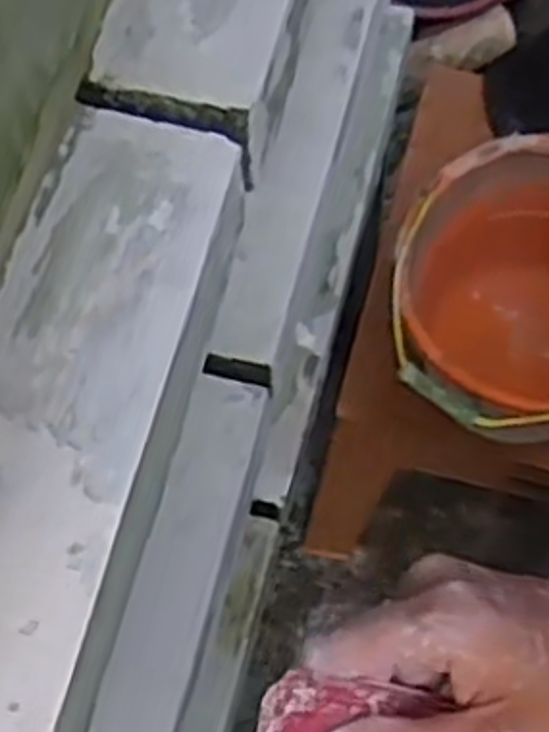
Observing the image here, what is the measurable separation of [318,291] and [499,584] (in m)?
0.791

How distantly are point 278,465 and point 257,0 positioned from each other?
54.2cm

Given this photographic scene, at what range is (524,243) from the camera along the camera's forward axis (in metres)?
1.140

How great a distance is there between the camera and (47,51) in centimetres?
31.1

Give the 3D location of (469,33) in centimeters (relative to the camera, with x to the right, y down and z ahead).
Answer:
(30.8, -52.2, 186.7)

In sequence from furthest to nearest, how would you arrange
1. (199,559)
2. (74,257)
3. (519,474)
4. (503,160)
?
1. (519,474)
2. (503,160)
3. (199,559)
4. (74,257)

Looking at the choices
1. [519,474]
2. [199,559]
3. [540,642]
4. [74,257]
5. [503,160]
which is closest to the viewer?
[540,642]

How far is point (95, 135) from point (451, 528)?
44.99 inches

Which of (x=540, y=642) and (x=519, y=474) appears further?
(x=519, y=474)

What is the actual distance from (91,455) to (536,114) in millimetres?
898

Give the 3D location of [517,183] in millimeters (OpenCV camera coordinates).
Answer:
(228, -169, 1093)

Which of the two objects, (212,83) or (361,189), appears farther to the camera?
(361,189)

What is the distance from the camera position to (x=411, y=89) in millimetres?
1919

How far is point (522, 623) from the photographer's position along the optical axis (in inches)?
14.86

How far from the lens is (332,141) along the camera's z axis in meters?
0.918

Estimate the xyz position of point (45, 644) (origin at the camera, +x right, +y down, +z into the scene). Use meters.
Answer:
(-0.092, 0.112, 0.461)

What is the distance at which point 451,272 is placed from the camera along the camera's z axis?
3.739 feet

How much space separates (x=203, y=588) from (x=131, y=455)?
0.280 m

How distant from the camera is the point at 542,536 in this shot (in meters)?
1.615

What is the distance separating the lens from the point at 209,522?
0.772 metres

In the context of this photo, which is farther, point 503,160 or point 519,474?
point 519,474

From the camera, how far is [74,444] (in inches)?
19.68
